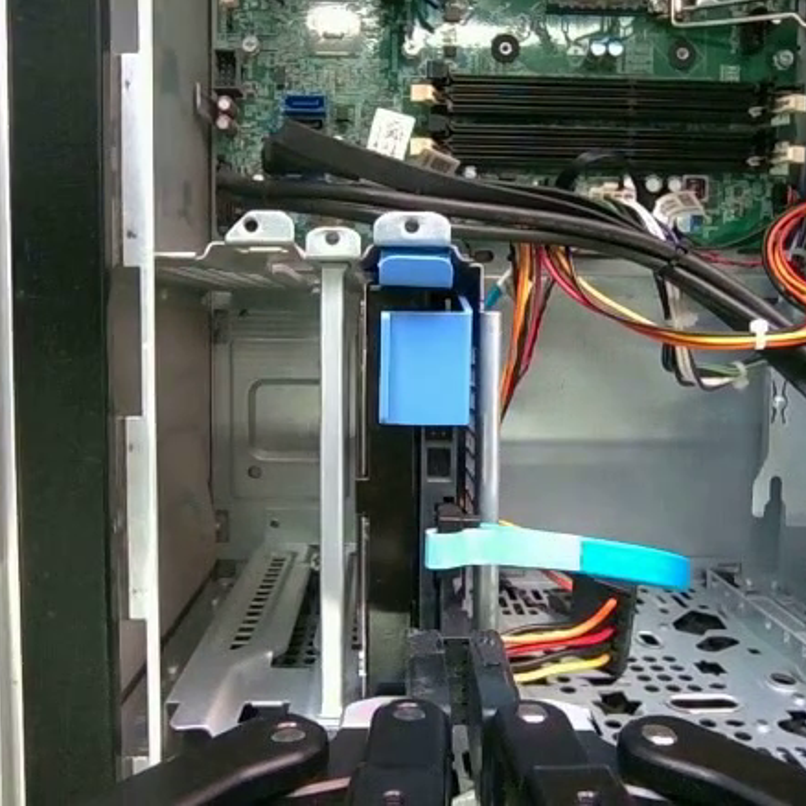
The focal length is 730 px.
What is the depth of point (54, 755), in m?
0.152
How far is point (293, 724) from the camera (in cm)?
11.3
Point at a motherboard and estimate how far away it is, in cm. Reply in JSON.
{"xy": [481, 50], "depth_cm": 30.1}
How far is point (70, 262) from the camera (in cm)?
14.7
